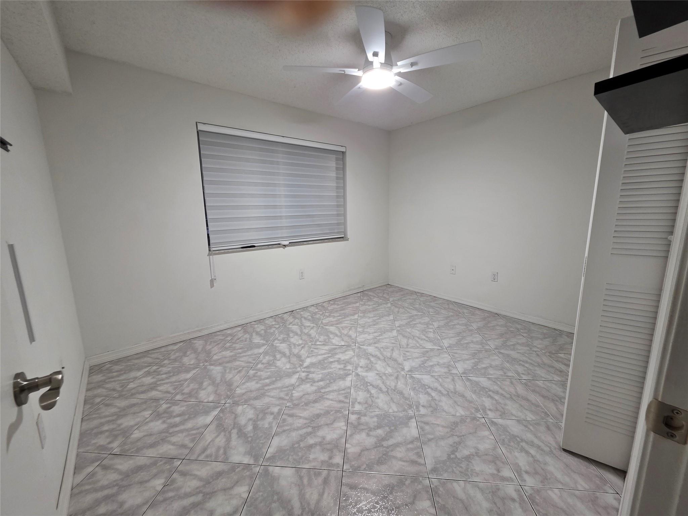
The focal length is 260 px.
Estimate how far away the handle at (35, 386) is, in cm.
49.4
